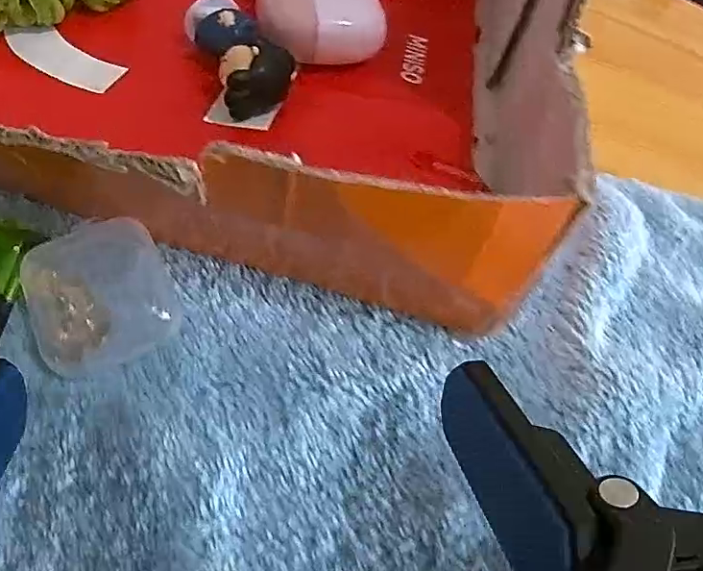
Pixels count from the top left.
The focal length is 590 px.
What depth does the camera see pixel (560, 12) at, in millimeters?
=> It's roughly 153 millimeters from the lens.
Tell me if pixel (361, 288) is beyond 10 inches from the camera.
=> No
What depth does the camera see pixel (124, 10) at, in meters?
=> 0.202 meters from the camera.
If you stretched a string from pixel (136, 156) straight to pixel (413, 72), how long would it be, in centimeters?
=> ~14.0 centimeters
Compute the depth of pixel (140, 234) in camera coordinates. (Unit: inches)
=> Somewhere near 5.1 inches.
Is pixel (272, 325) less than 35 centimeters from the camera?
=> Yes
